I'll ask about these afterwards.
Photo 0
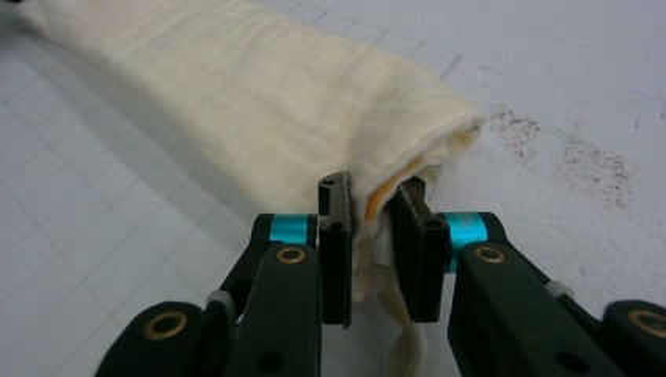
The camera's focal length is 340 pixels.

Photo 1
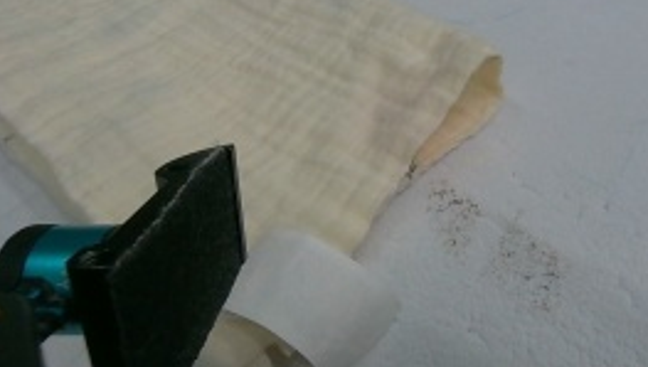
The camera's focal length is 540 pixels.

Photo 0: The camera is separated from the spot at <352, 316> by 0.09 meters.
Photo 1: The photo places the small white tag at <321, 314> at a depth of 0.14 meters.
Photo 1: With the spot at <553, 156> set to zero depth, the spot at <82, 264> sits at -0.12 meters.
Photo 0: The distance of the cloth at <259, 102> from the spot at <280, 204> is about 0.05 meters.
